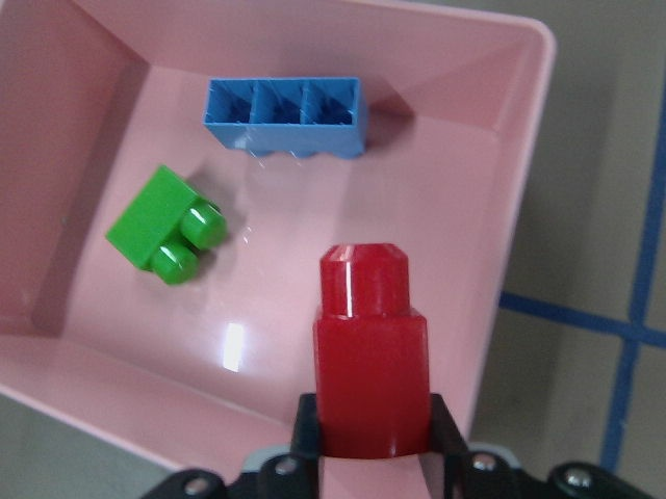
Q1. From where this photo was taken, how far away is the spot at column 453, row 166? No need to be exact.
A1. 32 cm

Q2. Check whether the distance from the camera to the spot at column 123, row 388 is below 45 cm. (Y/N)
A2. Y

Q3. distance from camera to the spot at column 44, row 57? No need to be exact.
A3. 33 cm

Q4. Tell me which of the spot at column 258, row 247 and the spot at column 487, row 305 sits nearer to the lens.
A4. The spot at column 487, row 305

